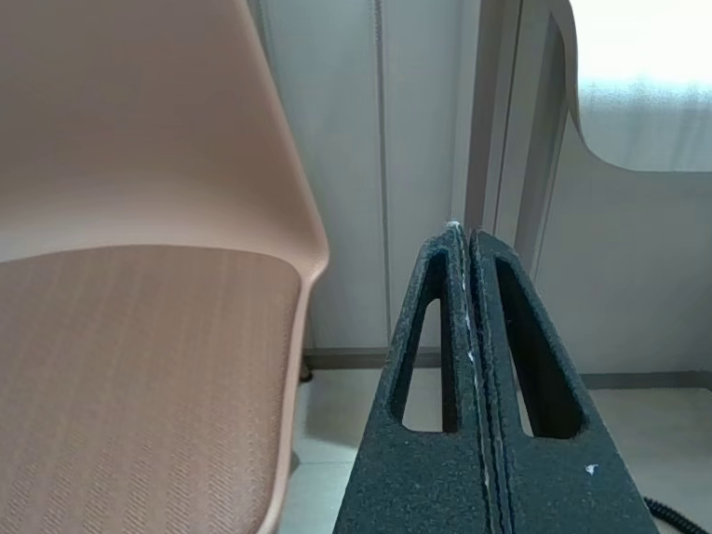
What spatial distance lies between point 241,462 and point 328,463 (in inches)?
22.54

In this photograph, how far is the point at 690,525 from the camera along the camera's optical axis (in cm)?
79.7

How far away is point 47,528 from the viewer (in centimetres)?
39.8

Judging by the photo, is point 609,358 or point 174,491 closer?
point 174,491

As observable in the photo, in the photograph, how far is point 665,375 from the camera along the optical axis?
0.912 meters

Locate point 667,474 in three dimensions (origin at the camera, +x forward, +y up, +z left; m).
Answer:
(0.840, -0.305, -0.457)

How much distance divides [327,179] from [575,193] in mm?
309

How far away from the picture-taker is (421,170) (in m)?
0.757

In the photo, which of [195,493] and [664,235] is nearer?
[195,493]

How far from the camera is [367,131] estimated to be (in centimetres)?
71.8

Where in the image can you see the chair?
(49, 315)

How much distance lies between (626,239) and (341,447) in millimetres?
542

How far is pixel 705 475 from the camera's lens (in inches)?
32.75

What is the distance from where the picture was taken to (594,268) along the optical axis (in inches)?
29.43

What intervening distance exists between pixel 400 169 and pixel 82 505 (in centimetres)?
50.4

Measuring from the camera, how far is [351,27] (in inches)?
24.60

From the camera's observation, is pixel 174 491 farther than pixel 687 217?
No

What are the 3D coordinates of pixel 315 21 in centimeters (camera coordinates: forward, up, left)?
(62.4, 25.1, 4.0)
